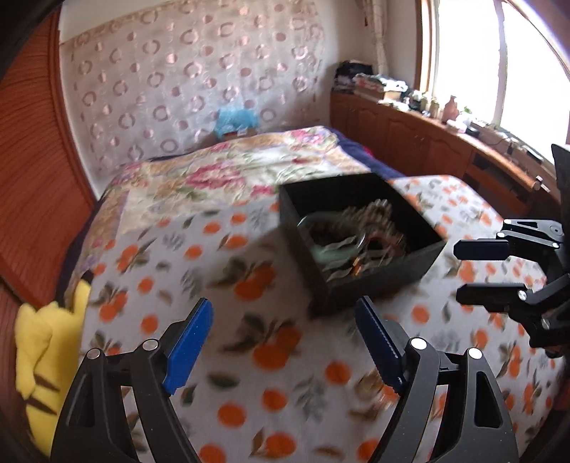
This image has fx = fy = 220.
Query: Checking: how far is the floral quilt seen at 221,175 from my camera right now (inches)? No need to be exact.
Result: ~38 inches
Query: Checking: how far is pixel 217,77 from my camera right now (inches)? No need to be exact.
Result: ~56 inches
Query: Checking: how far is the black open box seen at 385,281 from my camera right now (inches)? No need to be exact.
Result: ~7 inches
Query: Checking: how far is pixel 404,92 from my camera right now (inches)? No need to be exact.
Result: ~52 inches
